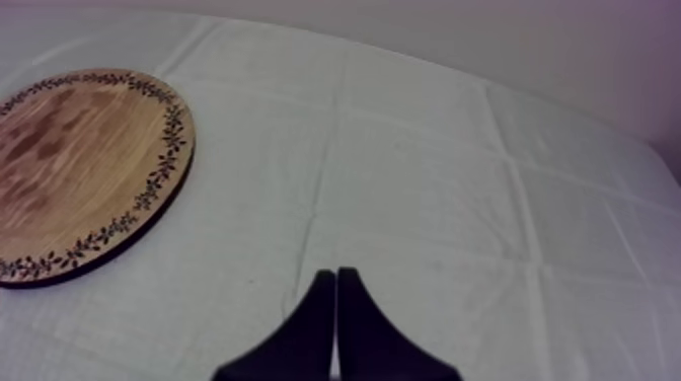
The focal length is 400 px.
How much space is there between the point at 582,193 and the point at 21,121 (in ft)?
2.32

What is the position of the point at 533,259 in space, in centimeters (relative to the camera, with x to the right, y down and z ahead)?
(18.4, 6.9, 36.6)

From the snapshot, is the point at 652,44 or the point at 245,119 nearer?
the point at 245,119

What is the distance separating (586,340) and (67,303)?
44.5cm

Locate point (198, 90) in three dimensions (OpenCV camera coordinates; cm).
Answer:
(-18.2, -12.0, 43.1)

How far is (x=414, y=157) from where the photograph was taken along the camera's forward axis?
43.2 cm

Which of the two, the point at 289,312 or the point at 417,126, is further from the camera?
the point at 417,126

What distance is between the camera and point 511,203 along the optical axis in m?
0.42

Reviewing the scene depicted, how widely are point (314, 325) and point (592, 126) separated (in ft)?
2.33

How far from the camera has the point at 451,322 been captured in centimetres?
30.0

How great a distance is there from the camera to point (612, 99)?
2.005 feet

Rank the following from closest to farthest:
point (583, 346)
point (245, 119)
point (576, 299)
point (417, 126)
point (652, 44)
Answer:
point (583, 346)
point (576, 299)
point (245, 119)
point (417, 126)
point (652, 44)

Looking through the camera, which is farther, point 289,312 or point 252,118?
point 252,118

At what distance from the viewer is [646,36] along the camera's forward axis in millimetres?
532

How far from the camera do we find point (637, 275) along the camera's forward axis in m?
0.39

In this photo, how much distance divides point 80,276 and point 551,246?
44.7 cm

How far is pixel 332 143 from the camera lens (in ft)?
1.36

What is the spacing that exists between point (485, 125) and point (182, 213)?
0.40 m

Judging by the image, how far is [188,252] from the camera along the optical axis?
0.940ft

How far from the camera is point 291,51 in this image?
0.54 meters

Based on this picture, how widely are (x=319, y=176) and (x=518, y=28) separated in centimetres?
42.9

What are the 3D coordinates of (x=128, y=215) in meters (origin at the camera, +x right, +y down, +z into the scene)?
(-0.183, 0.019, 0.286)

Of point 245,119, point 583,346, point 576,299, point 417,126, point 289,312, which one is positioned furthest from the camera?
point 417,126
